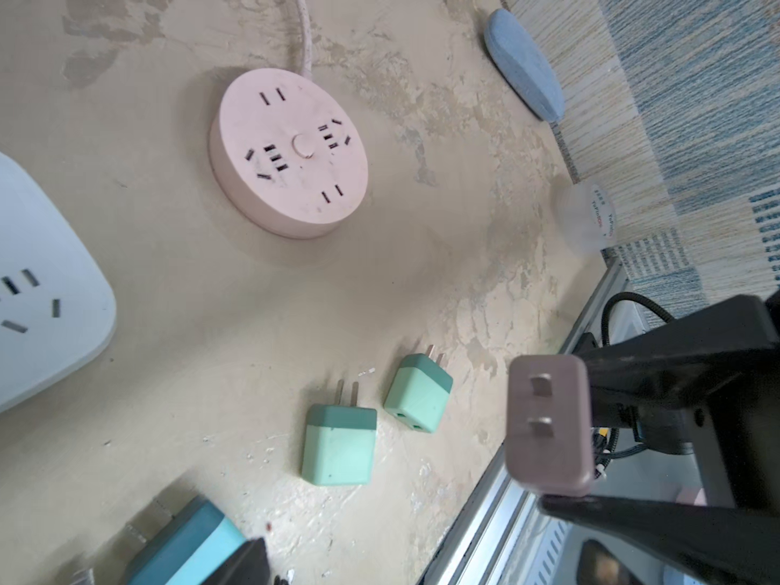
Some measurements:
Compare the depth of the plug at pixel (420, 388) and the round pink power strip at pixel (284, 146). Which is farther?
the plug
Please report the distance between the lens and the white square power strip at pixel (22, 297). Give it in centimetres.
about 14.6 centimetres
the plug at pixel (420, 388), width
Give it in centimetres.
about 4.6 centimetres
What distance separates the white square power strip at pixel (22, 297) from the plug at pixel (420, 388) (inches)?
about 8.4 inches
